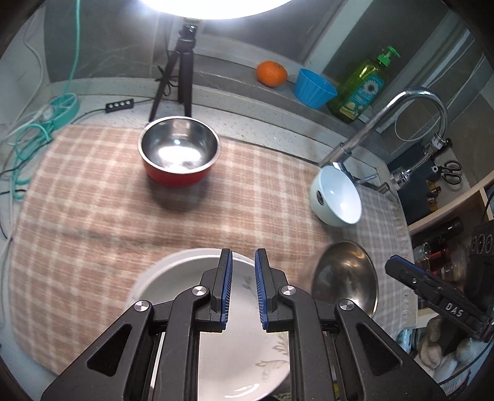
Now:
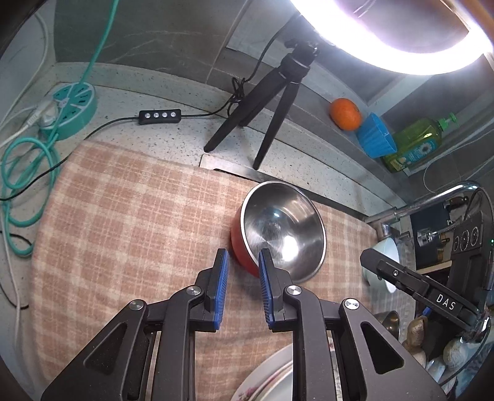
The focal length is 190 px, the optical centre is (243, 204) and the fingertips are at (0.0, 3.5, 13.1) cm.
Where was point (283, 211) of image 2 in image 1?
[179, 136]
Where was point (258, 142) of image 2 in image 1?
[195, 112]
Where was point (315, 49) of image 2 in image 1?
[192, 27]
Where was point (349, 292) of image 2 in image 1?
[289, 223]
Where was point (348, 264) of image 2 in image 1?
[285, 196]
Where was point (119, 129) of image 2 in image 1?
[93, 117]
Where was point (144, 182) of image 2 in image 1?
[100, 138]
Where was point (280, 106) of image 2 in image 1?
[185, 72]
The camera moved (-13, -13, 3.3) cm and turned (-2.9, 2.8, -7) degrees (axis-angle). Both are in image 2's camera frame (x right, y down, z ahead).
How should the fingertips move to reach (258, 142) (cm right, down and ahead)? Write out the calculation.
Match in image 1: (195, 112)
Lens distortion: too large to triangulate
Depth by eye ≈ 33.8 cm
Right of the camera ≈ 2.7 cm
Down from the camera ≈ -11.5 cm
Offset = (right, down, depth) − fingertips = (2.7, -11.5, 33.8) − (0.0, 3.5, 13.1) = (2.7, -15.0, 20.7) cm
If I closed now, would that point be between the fingertips? no
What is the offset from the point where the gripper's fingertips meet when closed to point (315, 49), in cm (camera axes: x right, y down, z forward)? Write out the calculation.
Match in image 1: (192, 27)
Lens distortion: too large to triangulate
Depth by eye ≈ 13.9 cm
Right of the camera ≈ 7.5 cm
Down from the camera ≈ -16.3 cm
Offset = (right, down, depth) − fingertips = (7.5, -16.3, 13.9) − (0.0, 3.5, 13.1) = (7.5, -19.8, 0.8) cm
If I closed now, would that point be between the fingertips? no
